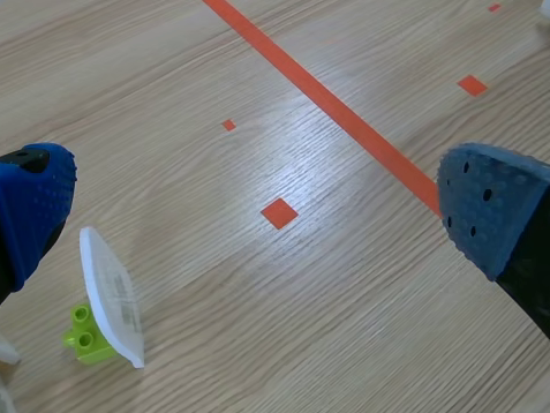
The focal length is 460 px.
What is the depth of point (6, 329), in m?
0.284
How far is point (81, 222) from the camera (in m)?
0.325
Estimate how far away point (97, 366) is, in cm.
27.0
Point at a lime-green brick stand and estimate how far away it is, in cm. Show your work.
Pixel: (91, 346)
Endpoints: (70, 314), (97, 361)
Span in the image = sqrt((97 - 70)**2 + (361 - 314)**2) = 54 px
Actual span ~ 3.1 cm
Depth = focal length * actual span / span in the image = 460 * 3.1 / 54 = 26.4 cm
